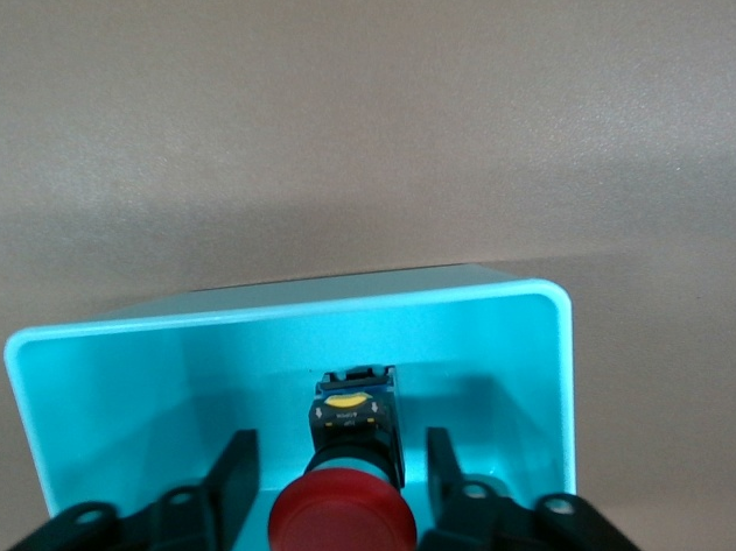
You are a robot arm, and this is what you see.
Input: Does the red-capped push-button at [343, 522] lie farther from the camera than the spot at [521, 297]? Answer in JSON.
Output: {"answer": false}
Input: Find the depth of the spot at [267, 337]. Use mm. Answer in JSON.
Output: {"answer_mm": 184}
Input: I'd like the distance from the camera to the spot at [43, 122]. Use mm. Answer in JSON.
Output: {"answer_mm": 176}
